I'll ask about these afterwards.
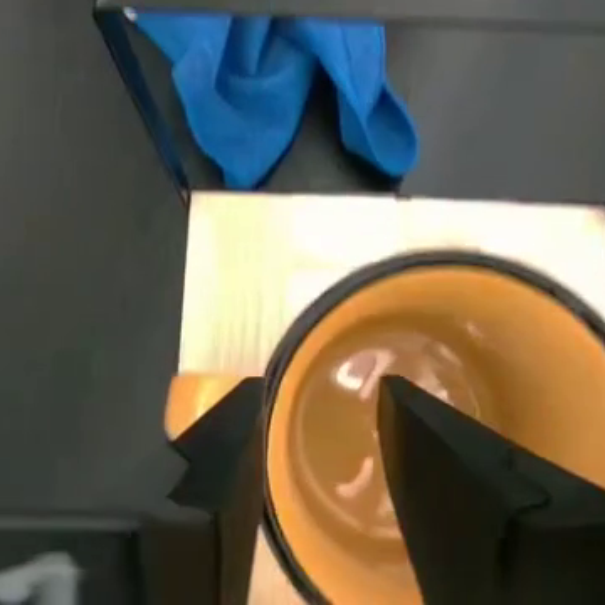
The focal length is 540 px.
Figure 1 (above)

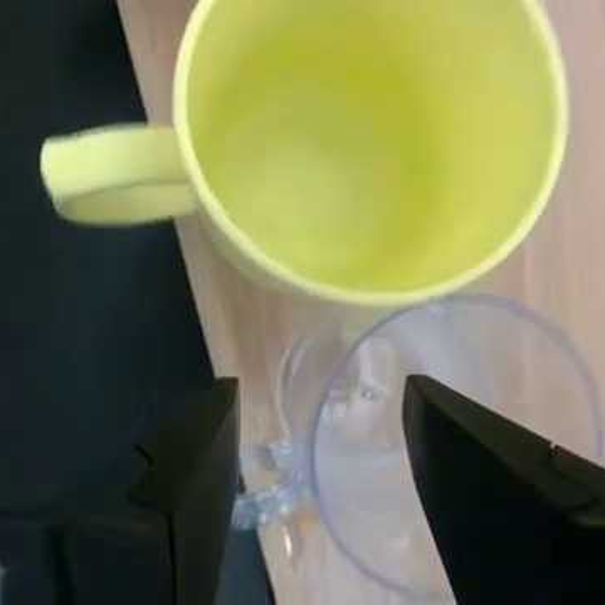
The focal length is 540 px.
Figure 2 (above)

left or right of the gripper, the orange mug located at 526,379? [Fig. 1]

right

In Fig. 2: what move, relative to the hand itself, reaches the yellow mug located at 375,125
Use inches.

right: 1.1 inches; up: 1.9 inches; forward: 4.0 inches

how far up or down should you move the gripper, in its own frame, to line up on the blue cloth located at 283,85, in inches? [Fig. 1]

up: 2.5 inches

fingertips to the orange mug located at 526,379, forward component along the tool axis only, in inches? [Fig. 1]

approximately 2.1 inches

